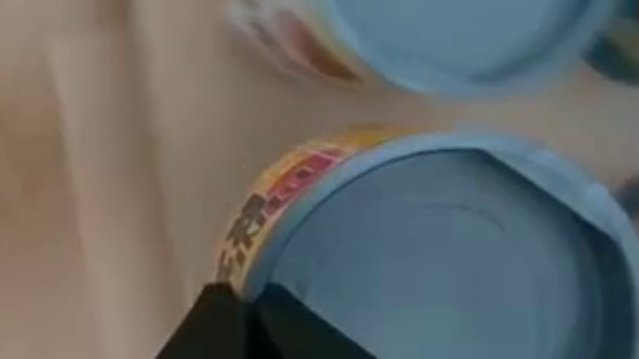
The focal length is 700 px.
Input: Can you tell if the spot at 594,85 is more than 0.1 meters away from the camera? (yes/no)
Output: Yes.
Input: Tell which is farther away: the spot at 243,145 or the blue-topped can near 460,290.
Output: The spot at 243,145.
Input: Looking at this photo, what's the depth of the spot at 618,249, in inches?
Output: 4.8 inches.
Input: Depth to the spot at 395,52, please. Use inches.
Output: 5.2 inches.
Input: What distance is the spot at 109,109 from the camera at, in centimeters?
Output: 20.4 centimeters.
